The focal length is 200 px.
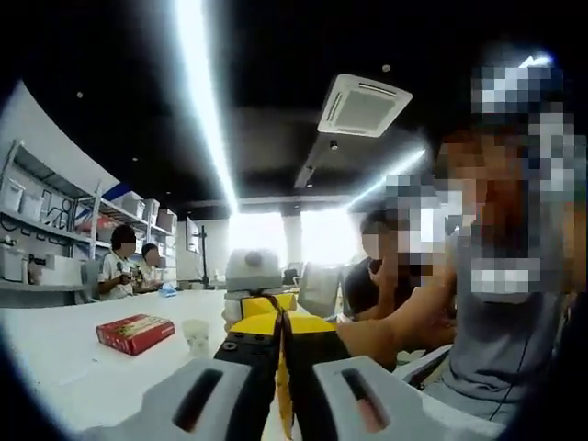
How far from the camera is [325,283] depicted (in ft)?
3.695

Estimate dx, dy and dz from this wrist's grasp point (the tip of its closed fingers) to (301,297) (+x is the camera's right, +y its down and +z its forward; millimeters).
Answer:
(101, 477, 1166)

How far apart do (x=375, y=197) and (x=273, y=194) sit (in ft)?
9.328

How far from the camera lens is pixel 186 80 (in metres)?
1.375

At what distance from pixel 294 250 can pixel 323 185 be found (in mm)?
1854

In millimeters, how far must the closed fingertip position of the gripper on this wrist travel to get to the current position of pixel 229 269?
134

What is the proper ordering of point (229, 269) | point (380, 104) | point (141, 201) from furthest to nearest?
point (141, 201) > point (380, 104) > point (229, 269)

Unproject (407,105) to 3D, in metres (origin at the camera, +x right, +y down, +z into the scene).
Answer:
(1.519, -1.483, 1.765)

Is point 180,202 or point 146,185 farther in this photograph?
point 180,202

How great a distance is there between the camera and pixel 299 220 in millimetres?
5374

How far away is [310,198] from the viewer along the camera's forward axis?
17.007ft

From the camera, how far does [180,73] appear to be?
126.8cm

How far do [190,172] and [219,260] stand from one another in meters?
2.492

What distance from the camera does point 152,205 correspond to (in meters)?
3.029

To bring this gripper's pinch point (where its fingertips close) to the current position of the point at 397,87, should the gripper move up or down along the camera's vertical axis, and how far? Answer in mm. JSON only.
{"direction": "up", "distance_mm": 1464}

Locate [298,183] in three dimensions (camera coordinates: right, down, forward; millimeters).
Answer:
(240, -903, 4434)

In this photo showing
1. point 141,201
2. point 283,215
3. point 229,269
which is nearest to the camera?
point 229,269

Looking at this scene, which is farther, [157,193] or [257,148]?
[157,193]

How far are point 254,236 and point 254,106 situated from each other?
3575 mm

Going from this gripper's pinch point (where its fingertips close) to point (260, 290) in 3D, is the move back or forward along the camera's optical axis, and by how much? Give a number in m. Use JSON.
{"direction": "forward", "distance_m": 0.114}

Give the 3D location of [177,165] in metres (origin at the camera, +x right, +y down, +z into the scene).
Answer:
(-1.885, -0.966, 2.835)

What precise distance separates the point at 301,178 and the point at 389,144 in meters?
2.033

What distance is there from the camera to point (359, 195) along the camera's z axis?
17.287 feet

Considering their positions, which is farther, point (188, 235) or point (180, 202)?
point (180, 202)

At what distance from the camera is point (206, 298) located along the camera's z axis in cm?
126.3

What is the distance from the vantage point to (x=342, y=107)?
177.5cm

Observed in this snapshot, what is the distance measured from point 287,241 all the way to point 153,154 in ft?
12.515
